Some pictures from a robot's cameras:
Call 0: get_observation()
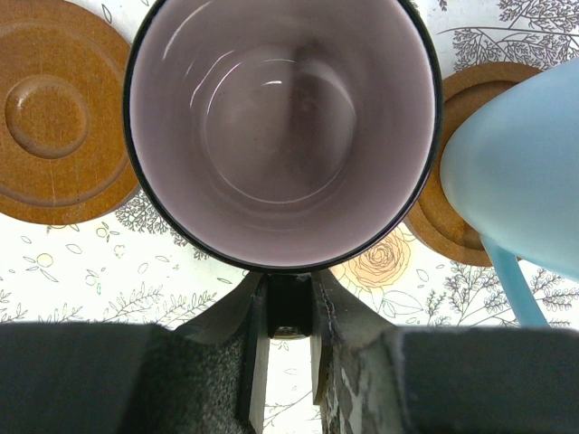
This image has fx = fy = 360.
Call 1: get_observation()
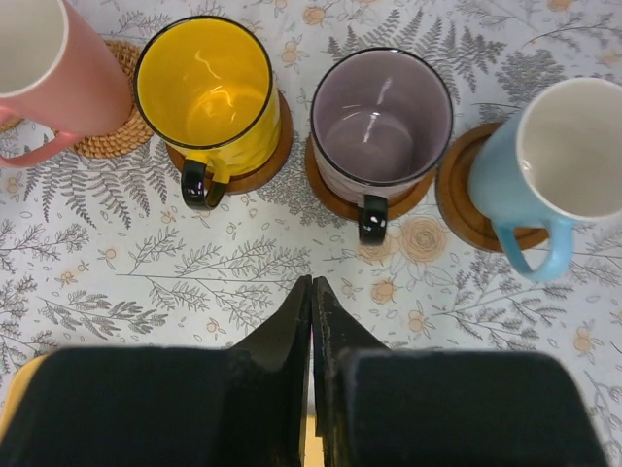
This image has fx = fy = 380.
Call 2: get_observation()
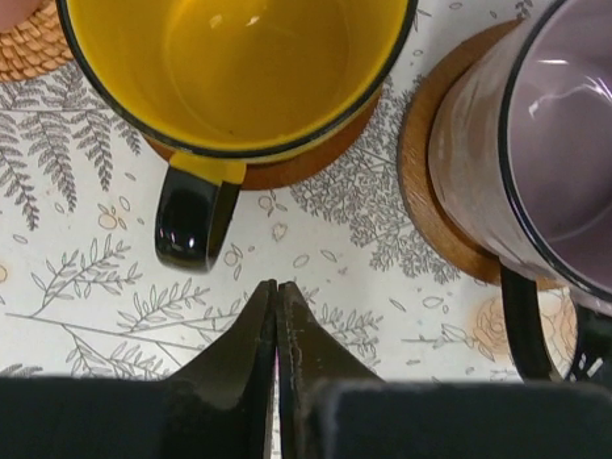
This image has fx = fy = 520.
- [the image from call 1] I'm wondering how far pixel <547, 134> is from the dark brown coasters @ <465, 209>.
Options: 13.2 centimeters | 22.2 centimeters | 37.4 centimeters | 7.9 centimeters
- 7.9 centimeters
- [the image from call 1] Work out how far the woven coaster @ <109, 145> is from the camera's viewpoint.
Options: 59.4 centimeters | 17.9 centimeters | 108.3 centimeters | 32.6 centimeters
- 32.6 centimeters
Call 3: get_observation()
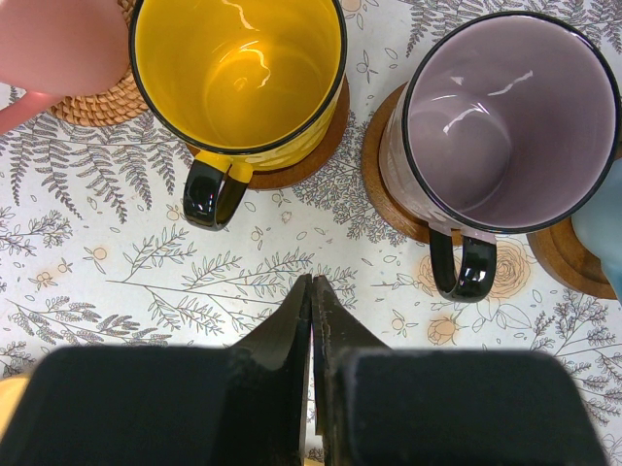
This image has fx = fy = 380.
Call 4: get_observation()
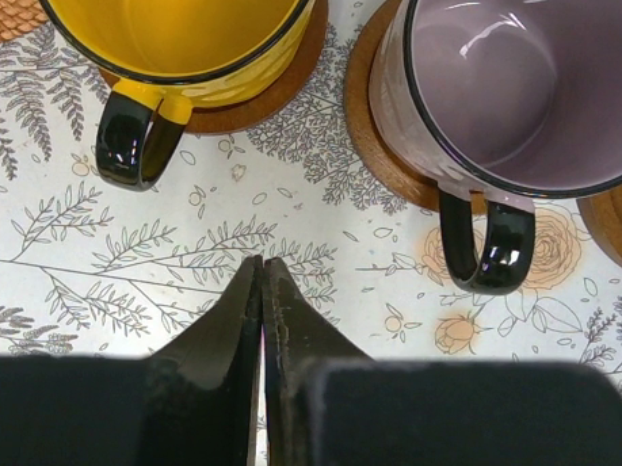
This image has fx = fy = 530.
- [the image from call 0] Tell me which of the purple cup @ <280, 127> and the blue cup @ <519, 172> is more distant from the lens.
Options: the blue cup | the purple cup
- the purple cup
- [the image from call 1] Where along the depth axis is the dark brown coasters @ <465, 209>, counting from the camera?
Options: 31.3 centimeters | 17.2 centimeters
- 31.3 centimeters
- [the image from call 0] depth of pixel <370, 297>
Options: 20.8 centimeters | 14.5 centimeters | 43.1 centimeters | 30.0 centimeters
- 20.8 centimeters
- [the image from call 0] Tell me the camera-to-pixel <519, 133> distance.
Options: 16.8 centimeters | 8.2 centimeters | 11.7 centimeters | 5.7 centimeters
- 11.7 centimeters
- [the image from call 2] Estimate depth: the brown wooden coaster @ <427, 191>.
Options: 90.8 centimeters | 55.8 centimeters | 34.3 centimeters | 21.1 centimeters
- 21.1 centimeters
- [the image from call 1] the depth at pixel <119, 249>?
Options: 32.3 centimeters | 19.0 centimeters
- 32.3 centimeters
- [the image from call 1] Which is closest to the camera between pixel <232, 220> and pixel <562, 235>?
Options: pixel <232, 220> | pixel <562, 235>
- pixel <562, 235>
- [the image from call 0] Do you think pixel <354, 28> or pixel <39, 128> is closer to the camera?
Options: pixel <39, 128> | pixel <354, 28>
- pixel <354, 28>
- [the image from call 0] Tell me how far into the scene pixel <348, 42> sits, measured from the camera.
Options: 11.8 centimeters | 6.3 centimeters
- 11.8 centimeters
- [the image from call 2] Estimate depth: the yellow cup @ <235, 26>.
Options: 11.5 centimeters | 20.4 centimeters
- 20.4 centimeters
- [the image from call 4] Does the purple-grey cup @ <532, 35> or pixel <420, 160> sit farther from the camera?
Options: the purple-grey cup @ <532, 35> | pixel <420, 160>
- the purple-grey cup @ <532, 35>
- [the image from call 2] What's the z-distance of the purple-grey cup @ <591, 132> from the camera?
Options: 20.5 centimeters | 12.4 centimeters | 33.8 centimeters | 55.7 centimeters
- 20.5 centimeters
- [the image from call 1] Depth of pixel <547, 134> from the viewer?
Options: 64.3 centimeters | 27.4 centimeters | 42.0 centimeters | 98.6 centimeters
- 27.4 centimeters
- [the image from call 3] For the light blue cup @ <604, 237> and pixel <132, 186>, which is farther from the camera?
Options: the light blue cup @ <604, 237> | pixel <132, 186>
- pixel <132, 186>
